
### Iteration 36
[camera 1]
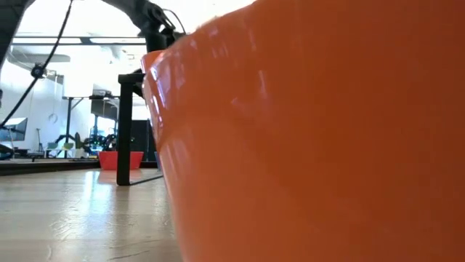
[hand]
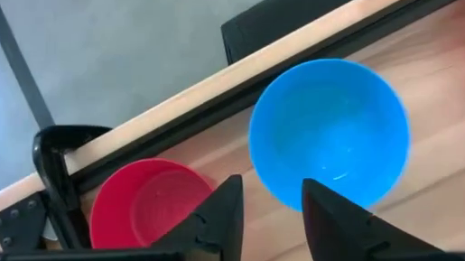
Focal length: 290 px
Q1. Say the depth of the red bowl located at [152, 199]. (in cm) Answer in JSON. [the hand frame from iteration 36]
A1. {"estimate_cm": 28.6}


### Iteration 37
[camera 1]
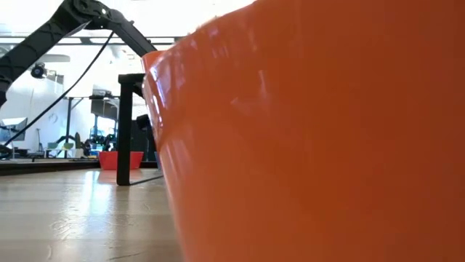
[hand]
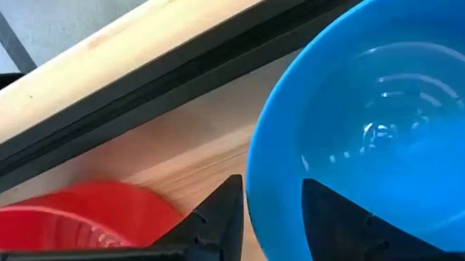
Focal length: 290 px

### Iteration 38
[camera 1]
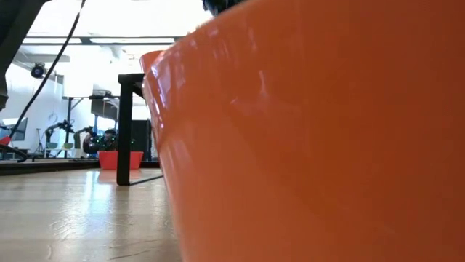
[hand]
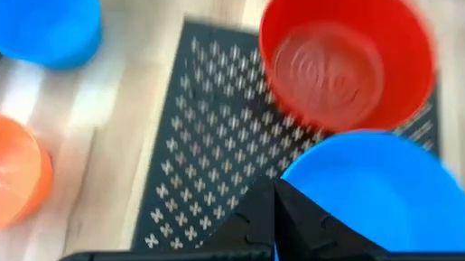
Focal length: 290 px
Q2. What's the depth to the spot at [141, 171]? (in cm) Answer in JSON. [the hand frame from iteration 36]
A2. {"estimate_cm": 26.2}

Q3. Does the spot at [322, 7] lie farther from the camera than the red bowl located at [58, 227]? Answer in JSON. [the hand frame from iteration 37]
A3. {"estimate": false}

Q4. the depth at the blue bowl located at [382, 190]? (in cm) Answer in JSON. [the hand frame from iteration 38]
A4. {"estimate_cm": 18.8}

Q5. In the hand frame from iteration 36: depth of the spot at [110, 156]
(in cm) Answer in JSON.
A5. {"estimate_cm": 28.4}

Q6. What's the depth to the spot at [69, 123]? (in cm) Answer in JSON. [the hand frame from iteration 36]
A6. {"estimate_cm": 124.8}

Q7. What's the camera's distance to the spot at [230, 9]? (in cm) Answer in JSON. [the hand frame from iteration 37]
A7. {"estimate_cm": 10.8}

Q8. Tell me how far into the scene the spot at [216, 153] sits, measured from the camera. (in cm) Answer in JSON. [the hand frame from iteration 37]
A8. {"estimate_cm": 14.2}

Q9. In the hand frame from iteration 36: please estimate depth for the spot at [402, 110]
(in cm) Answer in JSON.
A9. {"estimate_cm": 20.9}

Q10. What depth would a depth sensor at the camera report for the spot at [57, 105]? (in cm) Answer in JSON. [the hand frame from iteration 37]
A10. {"estimate_cm": 13.3}

